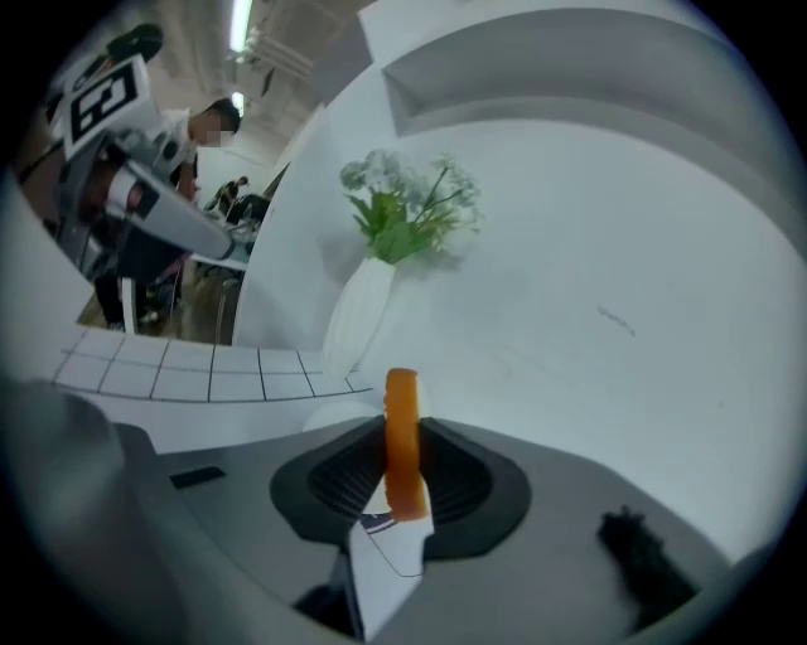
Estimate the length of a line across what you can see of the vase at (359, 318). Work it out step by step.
Physical size: about 6.9 cm
Edge pixels: (334, 308), (376, 326)
Apparent size = sqrt((376 - 334)^2 + (326 - 308)^2) = 46 px
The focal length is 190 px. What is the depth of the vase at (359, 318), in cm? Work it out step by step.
Distance = focal length * physical size / apparent size = 190 * 6.9 / 46 = 28.5 cm
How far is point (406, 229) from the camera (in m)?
0.23
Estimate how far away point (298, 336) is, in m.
0.54
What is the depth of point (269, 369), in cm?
23.4
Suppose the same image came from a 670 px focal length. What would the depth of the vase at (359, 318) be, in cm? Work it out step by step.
Distance = focal length * physical size / apparent size = 670 * 6.9 / 46 = 100.5 cm
